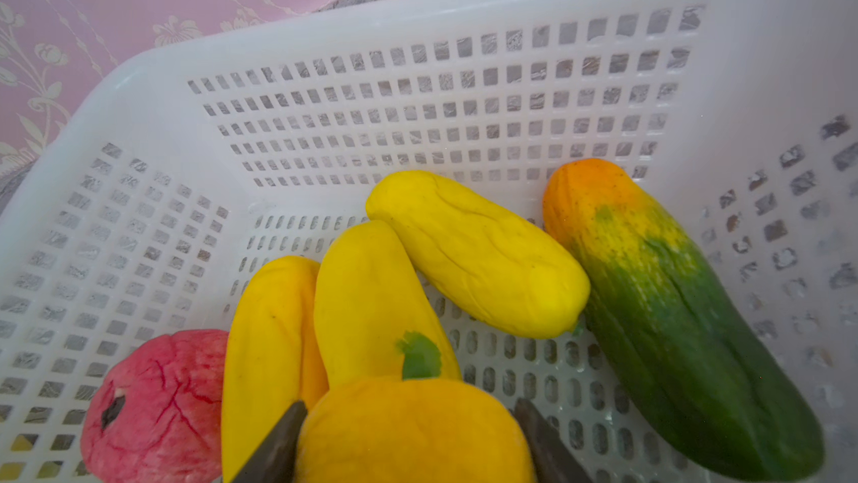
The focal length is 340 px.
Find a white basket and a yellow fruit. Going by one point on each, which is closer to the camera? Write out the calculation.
White basket: at (698, 63), depth: about 13.8 cm
Yellow fruit: at (415, 459), depth: about 6.9 cm
Depths: 6.9 < 13.8
Closer to the camera: yellow fruit
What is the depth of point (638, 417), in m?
0.151
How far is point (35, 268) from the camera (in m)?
0.170
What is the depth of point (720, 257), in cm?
15.0
